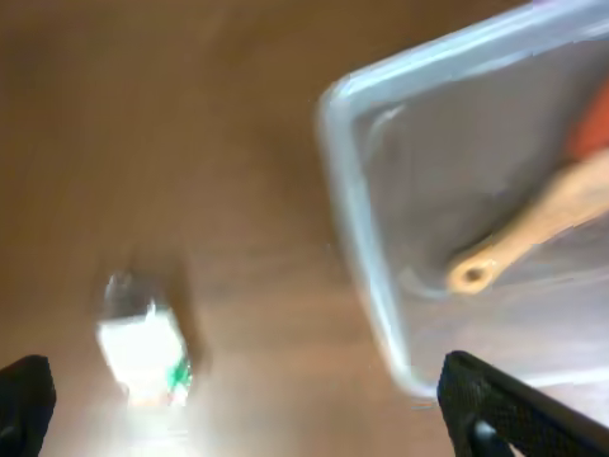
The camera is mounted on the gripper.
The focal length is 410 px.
Input: My fingers need to get to the container at (447, 121). Left or right, up or down, forward or back, by how much each (inches)? Just the number. Count right and down and forward as positive.
Output: [+5.6, -0.5, +9.0]
Input: Does the pale wooden handle at (602, 182) appear on the right-hand side relative to the gripper? Write 1 for yes and 0 for no.
Output: 1
Input: How much reach is still needed along the approach axis to get level with the pale wooden handle at (602, 182) (inches)? Just the number.
Output: 6.9
